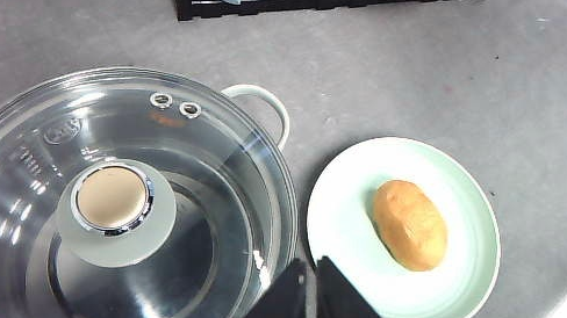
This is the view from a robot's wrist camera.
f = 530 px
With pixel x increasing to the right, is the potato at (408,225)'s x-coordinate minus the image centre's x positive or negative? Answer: positive
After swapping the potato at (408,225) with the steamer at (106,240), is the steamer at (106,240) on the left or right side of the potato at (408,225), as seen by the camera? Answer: right
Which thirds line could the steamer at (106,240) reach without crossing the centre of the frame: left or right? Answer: left
